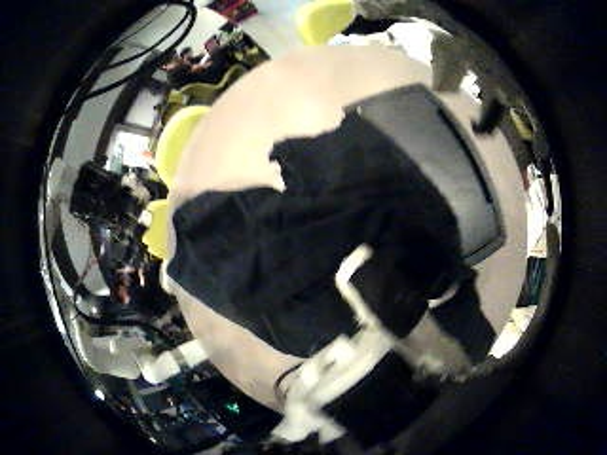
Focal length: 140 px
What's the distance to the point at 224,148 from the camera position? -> 10.1 in
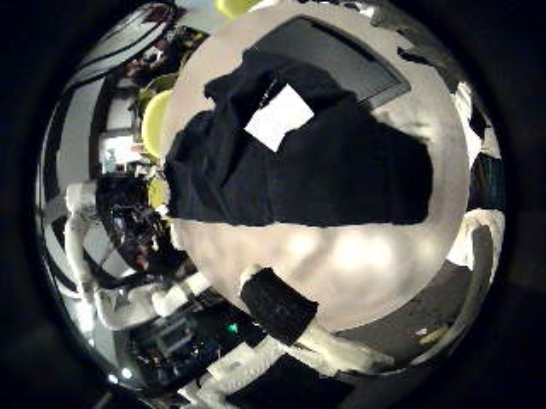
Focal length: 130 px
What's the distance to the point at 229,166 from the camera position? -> 7.3 in
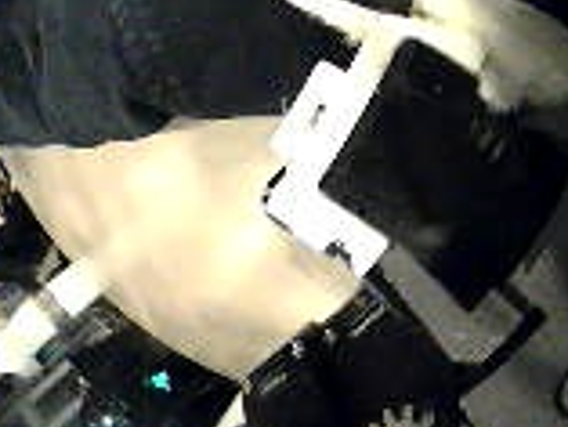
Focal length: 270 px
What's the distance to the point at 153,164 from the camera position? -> 5.8 in
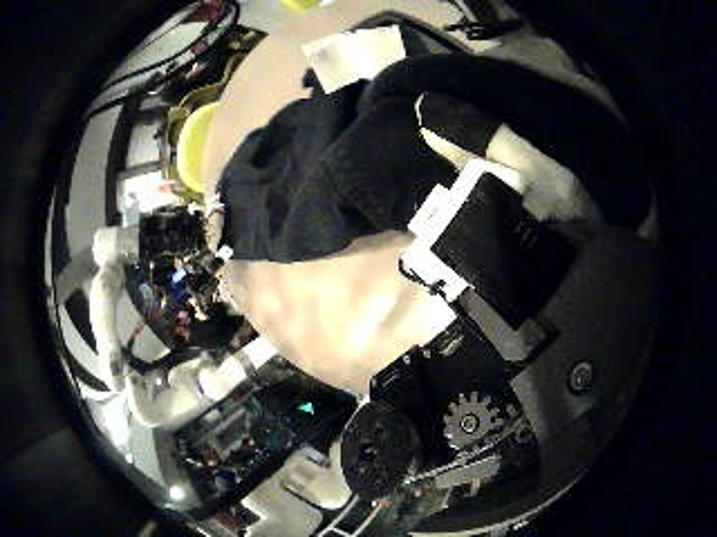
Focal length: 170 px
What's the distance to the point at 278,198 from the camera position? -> 9.5 in
